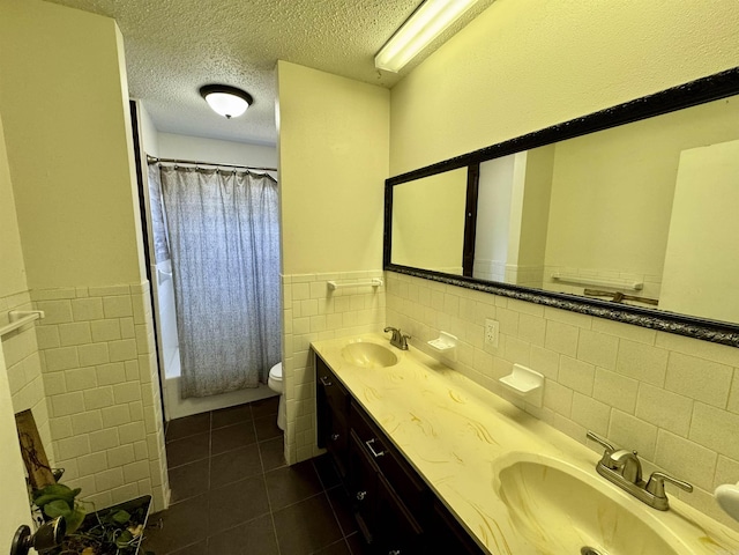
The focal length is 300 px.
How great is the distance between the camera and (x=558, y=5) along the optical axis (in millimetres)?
1011

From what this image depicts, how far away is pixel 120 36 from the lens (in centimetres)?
137

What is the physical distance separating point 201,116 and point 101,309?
1.65 metres

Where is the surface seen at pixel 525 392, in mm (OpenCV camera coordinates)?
(572, 420, 1090)

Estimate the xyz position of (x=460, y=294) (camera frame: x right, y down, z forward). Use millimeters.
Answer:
(453, 84, 1488)

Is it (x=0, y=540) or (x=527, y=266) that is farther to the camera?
(x=527, y=266)

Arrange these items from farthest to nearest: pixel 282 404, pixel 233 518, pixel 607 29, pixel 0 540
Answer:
1. pixel 282 404
2. pixel 233 518
3. pixel 607 29
4. pixel 0 540

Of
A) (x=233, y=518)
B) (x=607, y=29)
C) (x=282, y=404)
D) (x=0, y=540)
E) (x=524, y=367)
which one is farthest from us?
(x=282, y=404)

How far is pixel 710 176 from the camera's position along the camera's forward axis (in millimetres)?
730

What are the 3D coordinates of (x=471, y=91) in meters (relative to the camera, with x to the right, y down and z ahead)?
(0.47, -0.85, 1.36)

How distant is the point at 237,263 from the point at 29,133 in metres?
1.45

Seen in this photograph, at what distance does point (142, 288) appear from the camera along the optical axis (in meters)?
1.46

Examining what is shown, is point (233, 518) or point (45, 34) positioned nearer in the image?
point (45, 34)

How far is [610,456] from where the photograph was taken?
841mm

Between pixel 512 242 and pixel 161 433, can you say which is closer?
pixel 512 242

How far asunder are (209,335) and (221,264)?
610 millimetres

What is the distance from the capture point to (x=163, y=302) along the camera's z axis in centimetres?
245

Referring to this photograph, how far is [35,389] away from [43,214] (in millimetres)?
749

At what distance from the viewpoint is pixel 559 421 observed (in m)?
1.08

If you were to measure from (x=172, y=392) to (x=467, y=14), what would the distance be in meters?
3.09

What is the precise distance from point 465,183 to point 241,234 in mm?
1932

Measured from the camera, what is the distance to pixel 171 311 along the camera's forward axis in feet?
8.86

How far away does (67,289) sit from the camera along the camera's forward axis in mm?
1338
